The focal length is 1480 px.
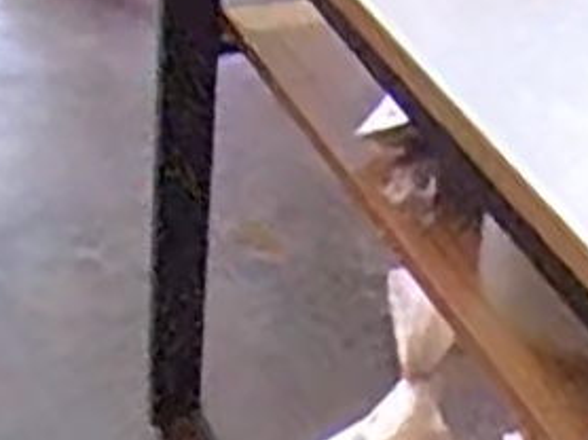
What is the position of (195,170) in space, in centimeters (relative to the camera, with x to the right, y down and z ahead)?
(-9.2, -4.6, 138.4)

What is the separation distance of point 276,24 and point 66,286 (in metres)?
0.507

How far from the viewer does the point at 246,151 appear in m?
1.699

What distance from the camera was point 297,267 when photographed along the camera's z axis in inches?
65.02

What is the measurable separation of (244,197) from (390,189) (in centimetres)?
73.0

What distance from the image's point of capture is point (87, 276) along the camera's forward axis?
5.348 ft

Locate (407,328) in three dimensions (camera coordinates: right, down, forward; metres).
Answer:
(0.106, 0.102, 1.386)

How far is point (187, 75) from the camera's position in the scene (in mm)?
1297

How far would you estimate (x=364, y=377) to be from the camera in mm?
1552

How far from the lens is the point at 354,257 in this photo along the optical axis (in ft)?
5.383

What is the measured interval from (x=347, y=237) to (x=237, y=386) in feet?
0.675

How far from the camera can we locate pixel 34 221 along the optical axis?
1.716 meters

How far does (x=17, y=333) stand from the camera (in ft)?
5.185

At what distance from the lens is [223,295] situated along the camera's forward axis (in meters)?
1.680

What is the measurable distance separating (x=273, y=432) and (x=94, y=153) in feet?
1.339

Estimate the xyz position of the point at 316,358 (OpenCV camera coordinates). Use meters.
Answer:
(0.024, 0.149, 1.596)
